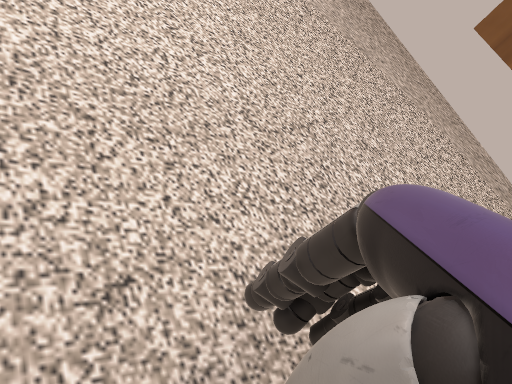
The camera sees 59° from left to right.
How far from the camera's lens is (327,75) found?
1.087 metres

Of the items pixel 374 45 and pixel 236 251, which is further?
pixel 374 45

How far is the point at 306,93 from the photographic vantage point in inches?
37.01

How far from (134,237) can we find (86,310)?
0.307 feet

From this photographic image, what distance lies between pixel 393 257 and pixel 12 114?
424 mm

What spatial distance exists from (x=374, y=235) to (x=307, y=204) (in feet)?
1.638

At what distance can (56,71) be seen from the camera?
529 mm

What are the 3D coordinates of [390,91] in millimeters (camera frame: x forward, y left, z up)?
(1332, -394, 295)

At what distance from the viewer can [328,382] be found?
0.126 meters

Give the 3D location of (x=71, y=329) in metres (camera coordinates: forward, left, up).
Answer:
(0.357, 0.145, -0.108)

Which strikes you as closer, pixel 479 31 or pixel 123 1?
pixel 123 1

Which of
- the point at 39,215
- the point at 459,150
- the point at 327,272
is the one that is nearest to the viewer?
the point at 327,272

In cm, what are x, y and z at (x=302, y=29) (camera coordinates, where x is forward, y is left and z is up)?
(119.1, -12.2, 42.6)

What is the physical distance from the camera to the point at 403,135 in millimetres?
1153

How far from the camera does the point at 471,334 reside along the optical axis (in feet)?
0.371

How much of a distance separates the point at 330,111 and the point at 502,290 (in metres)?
0.876

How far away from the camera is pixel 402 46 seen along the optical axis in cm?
185.4

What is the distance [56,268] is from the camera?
1.250ft

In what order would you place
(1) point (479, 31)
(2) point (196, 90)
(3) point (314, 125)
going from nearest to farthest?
(2) point (196, 90), (3) point (314, 125), (1) point (479, 31)

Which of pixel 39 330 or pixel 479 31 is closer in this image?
pixel 39 330

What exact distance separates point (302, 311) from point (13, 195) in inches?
10.58

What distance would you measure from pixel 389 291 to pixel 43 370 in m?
0.268

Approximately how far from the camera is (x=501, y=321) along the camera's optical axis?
104 mm
